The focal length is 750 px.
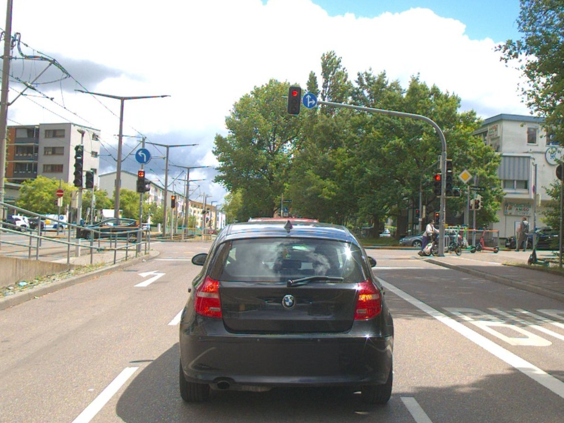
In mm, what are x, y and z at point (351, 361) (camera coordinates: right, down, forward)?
(505, 1033, 5458)

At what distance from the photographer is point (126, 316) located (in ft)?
37.1

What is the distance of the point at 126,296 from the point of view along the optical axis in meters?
14.0

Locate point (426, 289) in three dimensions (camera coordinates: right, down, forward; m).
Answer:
(3.13, 1.61, 16.25)

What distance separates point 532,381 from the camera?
6988mm

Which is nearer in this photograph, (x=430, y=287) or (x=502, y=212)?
(x=430, y=287)

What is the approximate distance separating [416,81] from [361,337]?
224ft

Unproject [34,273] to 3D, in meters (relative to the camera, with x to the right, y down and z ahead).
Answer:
(-4.89, 1.17, 15.06)

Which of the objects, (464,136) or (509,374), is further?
(464,136)

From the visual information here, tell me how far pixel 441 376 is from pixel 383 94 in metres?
64.1

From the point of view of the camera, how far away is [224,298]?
558 cm

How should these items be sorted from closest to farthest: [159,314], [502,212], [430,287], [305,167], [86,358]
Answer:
[86,358] < [159,314] < [430,287] < [502,212] < [305,167]

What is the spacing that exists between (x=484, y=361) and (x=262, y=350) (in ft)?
11.3

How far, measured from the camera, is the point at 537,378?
7.14 meters

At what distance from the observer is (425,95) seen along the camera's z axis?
59.1 metres

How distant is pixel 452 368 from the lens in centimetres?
760

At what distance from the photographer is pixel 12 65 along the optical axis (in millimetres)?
29560

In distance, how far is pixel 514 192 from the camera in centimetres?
6217

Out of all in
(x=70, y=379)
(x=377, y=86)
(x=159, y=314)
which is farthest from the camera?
(x=377, y=86)

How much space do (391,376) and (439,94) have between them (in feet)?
185

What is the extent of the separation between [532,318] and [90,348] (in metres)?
6.80

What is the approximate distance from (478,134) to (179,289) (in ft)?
185
